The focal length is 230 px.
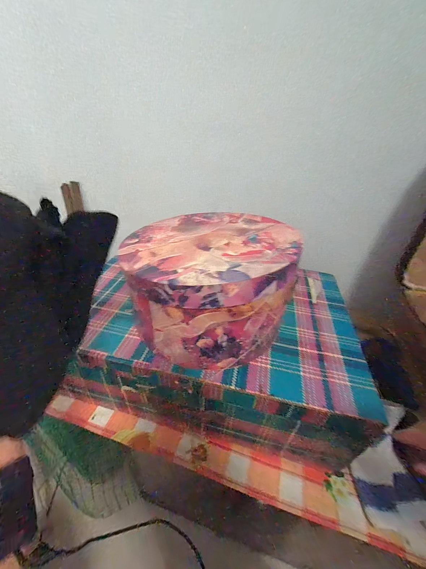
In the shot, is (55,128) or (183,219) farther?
(55,128)

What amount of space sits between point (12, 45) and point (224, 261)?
0.893m

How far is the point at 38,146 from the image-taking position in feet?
2.529

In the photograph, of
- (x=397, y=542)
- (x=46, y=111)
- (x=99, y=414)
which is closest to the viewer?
(x=397, y=542)

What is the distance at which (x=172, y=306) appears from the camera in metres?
0.325

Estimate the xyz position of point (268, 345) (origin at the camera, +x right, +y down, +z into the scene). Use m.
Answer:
(0.101, 0.110, 0.425)

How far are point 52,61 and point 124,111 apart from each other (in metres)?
0.216

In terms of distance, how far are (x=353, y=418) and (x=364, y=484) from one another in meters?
0.210

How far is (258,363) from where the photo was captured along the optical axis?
0.415m

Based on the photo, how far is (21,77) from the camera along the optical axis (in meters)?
0.680

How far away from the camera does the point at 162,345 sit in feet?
1.280

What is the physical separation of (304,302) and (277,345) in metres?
0.164

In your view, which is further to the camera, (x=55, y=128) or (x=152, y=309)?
(x=55, y=128)

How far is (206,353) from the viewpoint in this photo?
0.372 m

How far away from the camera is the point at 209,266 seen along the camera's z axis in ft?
1.111

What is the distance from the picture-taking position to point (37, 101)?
0.720m

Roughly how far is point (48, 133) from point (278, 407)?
3.369 feet

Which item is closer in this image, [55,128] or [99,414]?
[99,414]

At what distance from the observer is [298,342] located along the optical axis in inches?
17.99

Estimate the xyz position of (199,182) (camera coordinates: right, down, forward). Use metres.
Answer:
(-0.050, -0.386, 0.879)

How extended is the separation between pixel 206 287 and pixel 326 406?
0.265 meters

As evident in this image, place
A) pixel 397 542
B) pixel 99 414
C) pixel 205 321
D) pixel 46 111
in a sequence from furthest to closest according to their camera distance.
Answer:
1. pixel 46 111
2. pixel 99 414
3. pixel 397 542
4. pixel 205 321

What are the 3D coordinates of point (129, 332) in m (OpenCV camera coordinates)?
(-0.164, 0.094, 0.455)
